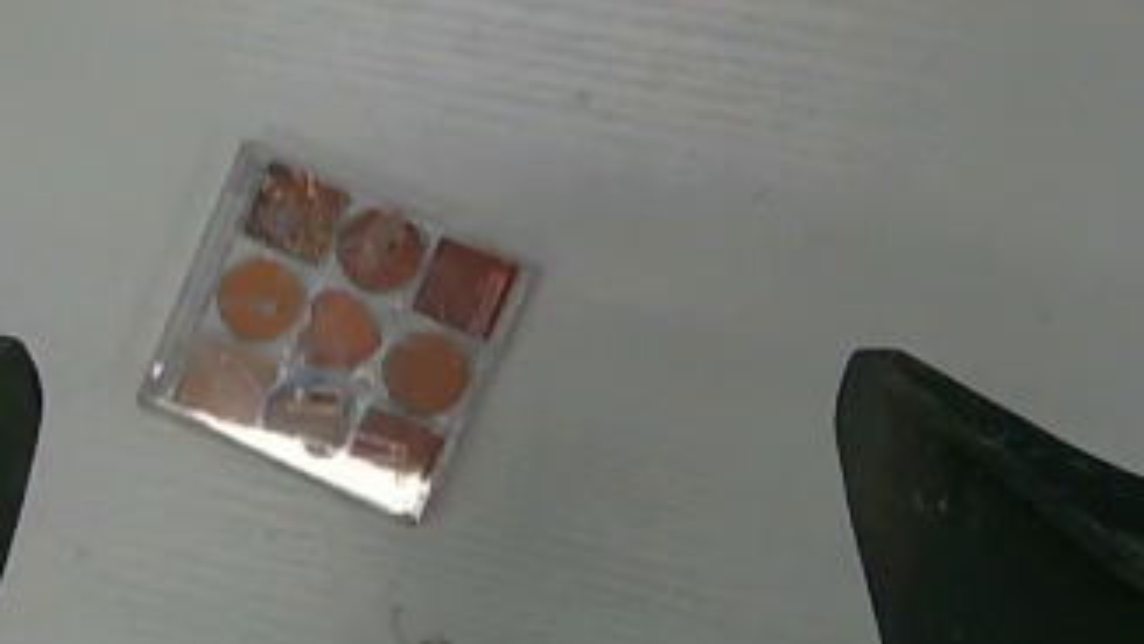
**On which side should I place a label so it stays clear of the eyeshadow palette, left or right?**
Right.

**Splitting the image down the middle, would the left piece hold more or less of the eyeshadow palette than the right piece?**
More.

